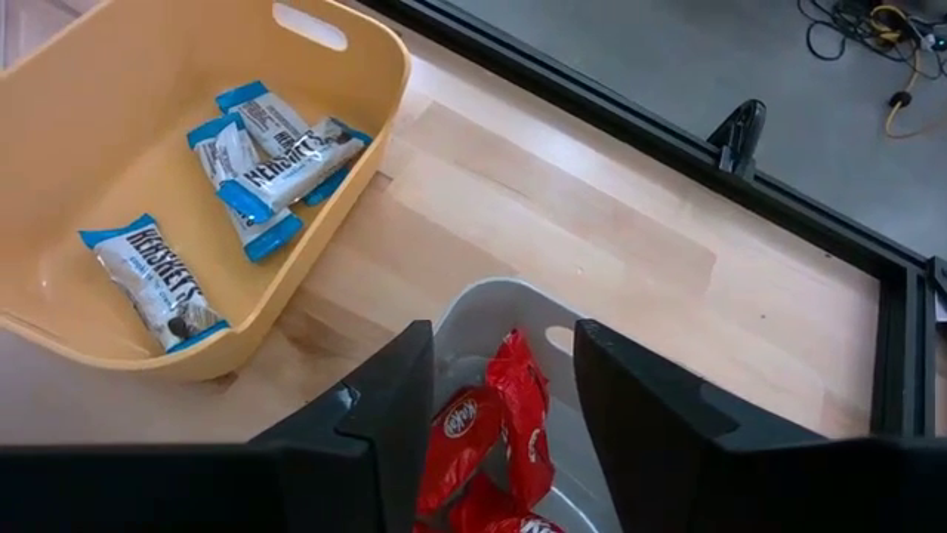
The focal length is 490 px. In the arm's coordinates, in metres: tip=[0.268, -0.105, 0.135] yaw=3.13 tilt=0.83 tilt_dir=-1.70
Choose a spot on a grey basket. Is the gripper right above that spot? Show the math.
Grey basket: pixel (497, 305)
Spot straight below the gripper: (460, 426)
Offset right in the picture ≈ 0.011 m
Offset up in the picture ≈ 0.043 m
Picture right, in the arm's axes = (cos(yaw), sin(yaw)) = (cos(3.13), sin(3.13)) = (-1.000, 0.012)
Picture up, in the arm's axes = (-sin(yaw), cos(yaw)) = (-0.012, -1.000)
Move = offset right × picture right + offset up × picture up = 0.011 × (-1.000, 0.012) + 0.043 × (-0.012, -1.000) = (-0.012, -0.043) m
Target = tip + move = (0.268, -0.105) + (-0.012, -0.043) = (0.256, -0.148) m
Distance to move = √((-0.012)² + (-0.043)²) = 0.045 m
Lined up (within 0.02 m)? 0.045 ≥ 0.02, so no
